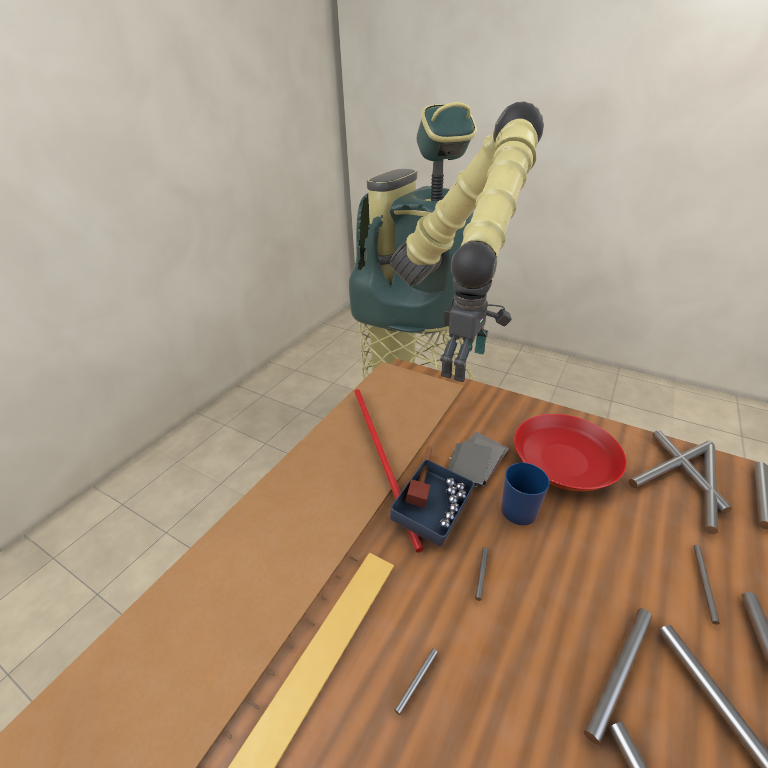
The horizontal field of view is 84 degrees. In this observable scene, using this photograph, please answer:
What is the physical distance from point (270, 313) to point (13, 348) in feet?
4.425

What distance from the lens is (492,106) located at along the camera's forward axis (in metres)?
2.280

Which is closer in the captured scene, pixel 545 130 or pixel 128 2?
pixel 128 2

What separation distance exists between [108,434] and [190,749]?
5.629 ft

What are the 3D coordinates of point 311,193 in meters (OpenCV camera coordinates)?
(-0.465, -1.222, 2.742)

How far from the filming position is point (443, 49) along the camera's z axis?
88.81 inches

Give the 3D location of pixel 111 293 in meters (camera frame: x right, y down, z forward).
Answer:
(-1.168, -0.388, 1.832)

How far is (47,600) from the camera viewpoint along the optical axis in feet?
5.144

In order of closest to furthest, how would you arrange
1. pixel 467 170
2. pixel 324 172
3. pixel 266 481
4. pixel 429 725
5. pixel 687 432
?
pixel 429 725 → pixel 266 481 → pixel 467 170 → pixel 687 432 → pixel 324 172

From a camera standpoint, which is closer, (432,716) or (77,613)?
(432,716)

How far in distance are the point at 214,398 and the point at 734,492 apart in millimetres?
2365

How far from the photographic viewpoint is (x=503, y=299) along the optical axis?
2.824 metres

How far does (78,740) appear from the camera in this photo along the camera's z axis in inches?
25.58

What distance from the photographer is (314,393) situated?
254.0cm

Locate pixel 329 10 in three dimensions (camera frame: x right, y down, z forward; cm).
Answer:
(-31.2, -214.0, 244.9)

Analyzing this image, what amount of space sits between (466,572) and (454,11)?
2.599 meters

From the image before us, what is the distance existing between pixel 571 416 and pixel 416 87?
2.193 m

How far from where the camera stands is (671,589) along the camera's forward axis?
2.686 feet

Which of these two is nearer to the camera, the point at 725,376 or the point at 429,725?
the point at 429,725

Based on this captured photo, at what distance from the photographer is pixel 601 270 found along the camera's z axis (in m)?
2.434

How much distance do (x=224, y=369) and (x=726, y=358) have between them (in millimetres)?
2826

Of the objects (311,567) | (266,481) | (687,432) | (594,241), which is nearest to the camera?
(311,567)

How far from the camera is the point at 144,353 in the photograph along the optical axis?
2.042 m
